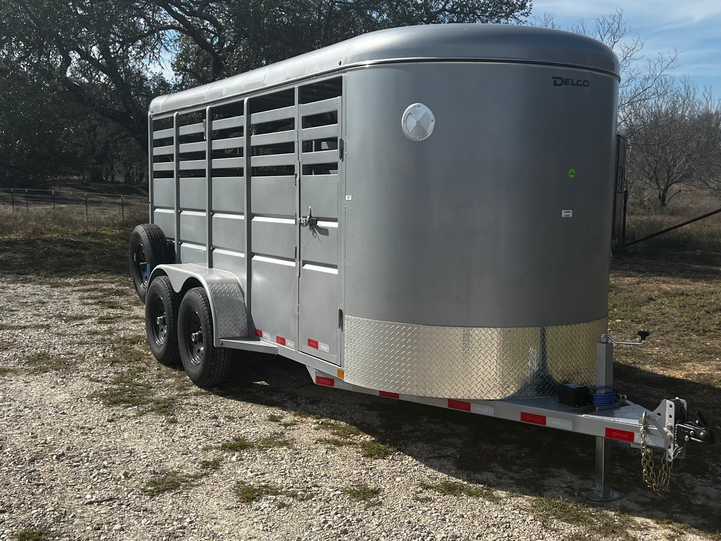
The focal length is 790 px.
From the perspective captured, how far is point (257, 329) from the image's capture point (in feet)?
21.2

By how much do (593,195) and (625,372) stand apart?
331 cm

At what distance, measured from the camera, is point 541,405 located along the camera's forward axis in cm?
466

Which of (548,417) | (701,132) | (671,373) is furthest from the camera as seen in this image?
(701,132)

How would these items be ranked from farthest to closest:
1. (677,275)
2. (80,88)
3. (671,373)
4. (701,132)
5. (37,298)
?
(701,132) > (80,88) > (677,275) > (37,298) > (671,373)

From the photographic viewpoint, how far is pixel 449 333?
472 cm

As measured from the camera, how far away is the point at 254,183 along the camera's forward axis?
20.9 feet

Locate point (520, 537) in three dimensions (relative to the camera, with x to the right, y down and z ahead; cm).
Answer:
(86, 143, 415)

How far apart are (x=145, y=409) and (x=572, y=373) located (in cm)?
346

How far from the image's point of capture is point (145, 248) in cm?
864

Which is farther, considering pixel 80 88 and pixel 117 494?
pixel 80 88

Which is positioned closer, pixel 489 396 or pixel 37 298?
pixel 489 396

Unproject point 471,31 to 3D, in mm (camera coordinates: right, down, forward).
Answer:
(648, -1384, 4568)

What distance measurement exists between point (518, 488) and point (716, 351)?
4.60 metres

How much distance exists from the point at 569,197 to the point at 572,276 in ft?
1.60

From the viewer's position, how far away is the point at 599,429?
4.38m

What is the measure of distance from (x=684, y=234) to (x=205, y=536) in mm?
17405

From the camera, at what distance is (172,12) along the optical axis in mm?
18165

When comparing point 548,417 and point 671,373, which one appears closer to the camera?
point 548,417

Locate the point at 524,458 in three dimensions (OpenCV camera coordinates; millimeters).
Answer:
(1118, 1278, 5281)

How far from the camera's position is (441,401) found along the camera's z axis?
15.9 feet

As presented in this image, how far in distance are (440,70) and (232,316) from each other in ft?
9.61

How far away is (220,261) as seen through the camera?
7188 mm
